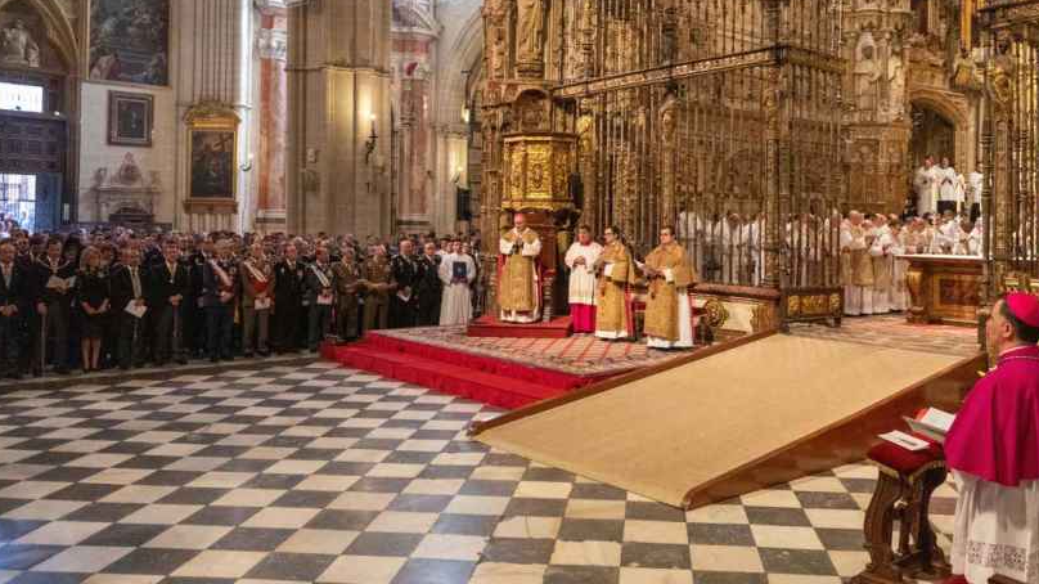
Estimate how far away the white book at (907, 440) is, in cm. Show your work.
Endpoints: (884, 433), (926, 449)
Real size ~ 20.9 cm
Apparent size = sqrt((926 - 884)**2 + (449 - 433)**2) = 45 px
Focal length ~ 910 px
Distance = focal length * real size / apparent size = 910 * 20.9 / 45 = 422.6 cm
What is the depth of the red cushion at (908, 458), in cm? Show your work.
Endpoints: (867, 455), (943, 461)
Real size ~ 35.2 cm
Apparent size = sqrt((943 - 867)**2 + (461 - 455)**2) = 76 px
Distance = focal length * real size / apparent size = 910 * 35.2 / 76 = 421.5 cm
